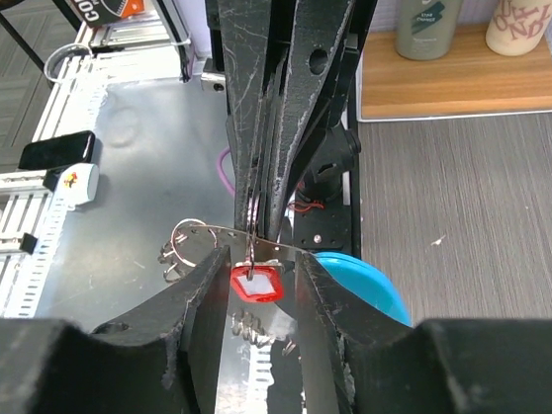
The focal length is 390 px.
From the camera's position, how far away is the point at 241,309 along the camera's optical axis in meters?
0.189

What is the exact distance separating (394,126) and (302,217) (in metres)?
0.210

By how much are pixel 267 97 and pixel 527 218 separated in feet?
1.602

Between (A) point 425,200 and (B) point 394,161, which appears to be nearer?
(A) point 425,200

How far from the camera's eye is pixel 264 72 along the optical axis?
6.02 inches

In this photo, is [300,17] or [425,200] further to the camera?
[425,200]

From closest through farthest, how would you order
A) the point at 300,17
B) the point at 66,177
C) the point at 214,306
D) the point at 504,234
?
the point at 214,306 → the point at 300,17 → the point at 504,234 → the point at 66,177

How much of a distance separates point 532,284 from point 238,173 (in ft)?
1.520

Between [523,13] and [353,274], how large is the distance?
58.9 centimetres

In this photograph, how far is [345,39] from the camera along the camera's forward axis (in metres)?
0.167

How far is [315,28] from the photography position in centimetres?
14.4

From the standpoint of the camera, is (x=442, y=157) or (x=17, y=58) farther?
(x=17, y=58)

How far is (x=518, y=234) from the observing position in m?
0.501

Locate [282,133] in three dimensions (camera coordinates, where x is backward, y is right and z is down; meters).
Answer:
(-0.157, 0.002, -0.029)

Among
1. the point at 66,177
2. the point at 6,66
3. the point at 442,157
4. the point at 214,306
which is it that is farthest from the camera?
the point at 6,66

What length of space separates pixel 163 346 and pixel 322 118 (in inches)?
6.34

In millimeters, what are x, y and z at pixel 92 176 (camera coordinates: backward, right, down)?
(-635, -305, -51)

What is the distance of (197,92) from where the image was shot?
0.711 meters

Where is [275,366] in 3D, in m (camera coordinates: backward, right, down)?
(-0.474, -0.001, 0.197)

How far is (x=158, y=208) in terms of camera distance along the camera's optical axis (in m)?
0.608

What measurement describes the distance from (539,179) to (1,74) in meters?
2.581

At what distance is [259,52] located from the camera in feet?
0.490

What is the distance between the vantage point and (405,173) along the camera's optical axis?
0.569 meters
